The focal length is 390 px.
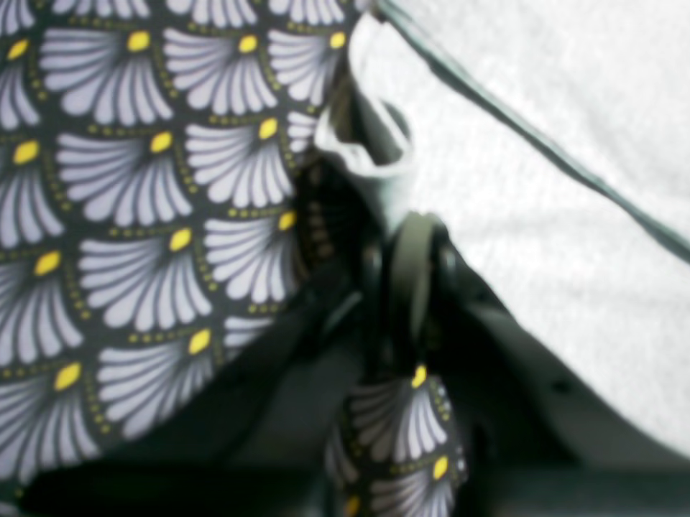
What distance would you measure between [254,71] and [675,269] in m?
0.165

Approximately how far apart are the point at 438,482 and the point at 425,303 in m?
0.052

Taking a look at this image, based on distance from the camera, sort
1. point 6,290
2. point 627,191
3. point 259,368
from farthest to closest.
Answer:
point 627,191 > point 6,290 > point 259,368

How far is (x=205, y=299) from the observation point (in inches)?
4.16

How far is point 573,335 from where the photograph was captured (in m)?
0.121

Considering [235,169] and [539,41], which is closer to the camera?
[235,169]

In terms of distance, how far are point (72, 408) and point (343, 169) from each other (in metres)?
0.085

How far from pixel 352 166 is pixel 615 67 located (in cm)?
12.8

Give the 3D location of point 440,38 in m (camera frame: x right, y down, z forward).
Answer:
(0.033, -0.077, 0.133)

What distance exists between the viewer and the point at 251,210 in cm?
11.2

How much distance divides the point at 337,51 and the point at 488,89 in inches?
2.10

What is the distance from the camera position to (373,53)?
0.420 ft

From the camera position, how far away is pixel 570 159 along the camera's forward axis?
0.439 ft

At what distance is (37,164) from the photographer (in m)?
0.105

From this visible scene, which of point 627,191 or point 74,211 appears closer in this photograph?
point 74,211

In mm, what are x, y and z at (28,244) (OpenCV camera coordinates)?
(-74, -3, 102)

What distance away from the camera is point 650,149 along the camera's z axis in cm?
14.2

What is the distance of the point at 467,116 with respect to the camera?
13.0 cm

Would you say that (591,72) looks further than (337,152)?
Yes

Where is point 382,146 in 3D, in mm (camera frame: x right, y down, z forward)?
(11, -32, 110)

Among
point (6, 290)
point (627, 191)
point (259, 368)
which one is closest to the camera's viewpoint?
point (259, 368)

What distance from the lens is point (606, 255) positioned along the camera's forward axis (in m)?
0.129

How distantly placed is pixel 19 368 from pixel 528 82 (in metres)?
0.171
